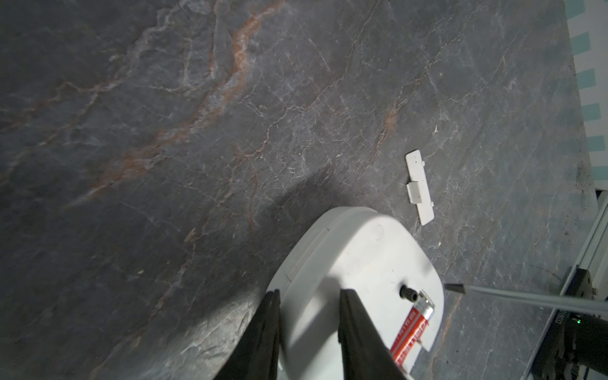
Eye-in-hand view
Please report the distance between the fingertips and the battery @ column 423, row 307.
approximately 0.076 meters

